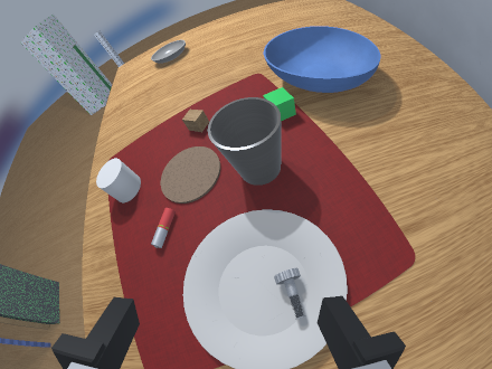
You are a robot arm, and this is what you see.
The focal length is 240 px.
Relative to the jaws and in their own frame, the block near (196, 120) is 0.05 m left, 0.13 m up and 0.26 m forward.
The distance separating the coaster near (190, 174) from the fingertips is 0.23 m.
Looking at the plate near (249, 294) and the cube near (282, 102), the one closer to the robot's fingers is the plate.
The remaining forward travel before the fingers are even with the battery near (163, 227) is 0.17 m.
